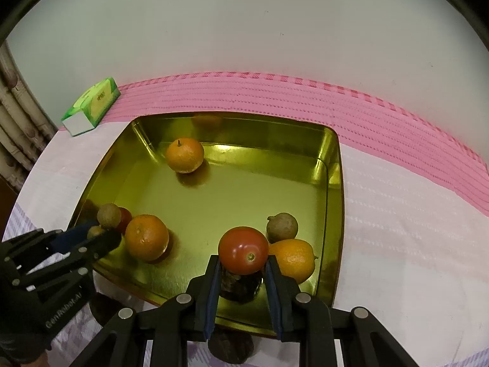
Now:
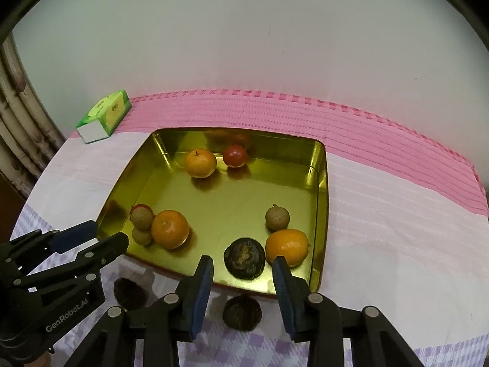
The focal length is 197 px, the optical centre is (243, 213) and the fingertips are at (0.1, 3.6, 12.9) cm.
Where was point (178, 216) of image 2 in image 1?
[155, 223]
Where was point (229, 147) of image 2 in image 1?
[220, 135]
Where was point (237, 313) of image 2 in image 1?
[224, 346]
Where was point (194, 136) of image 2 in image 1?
[181, 123]
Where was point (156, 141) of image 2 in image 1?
[136, 130]
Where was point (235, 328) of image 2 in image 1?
[221, 359]
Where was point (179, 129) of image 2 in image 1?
[163, 116]
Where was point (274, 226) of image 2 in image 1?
[278, 237]
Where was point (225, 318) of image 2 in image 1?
[211, 348]
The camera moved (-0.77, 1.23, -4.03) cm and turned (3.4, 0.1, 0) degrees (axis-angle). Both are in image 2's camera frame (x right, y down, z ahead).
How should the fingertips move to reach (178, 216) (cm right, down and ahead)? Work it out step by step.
In image 1: (155, 223)
Lens distortion: too large to triangulate
Estimated depth ≈ 19.6 cm
Right of the camera ≈ -6.7 cm
Down from the camera ≈ 0.4 cm
From the fingertips = (right, down, depth) − fingertips = (-6.7, 0.4, 19.6) − (0.1, 3.6, 12.9) = (-6.8, -3.2, 6.7) cm
Between the fingers? no
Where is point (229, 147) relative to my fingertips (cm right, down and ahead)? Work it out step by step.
In image 1: (220, 135)
Lens distortion: small
Corrected for the turn = (220, 135) rotated by (-3.4, -0.1, 0) degrees = (220, 148)
Disparity in x = 220 − 229 = -9 px, too small to triangulate
Estimated depth ≈ 24.1 cm
Right of the camera ≈ -1.7 cm
Down from the camera ≈ -8.3 cm
From the fingertips = (right, down, depth) − fingertips = (-1.7, -8.3, 24.1) − (0.1, 3.6, 12.9) = (-1.8, -11.9, 11.2) cm
Between the fingers? no
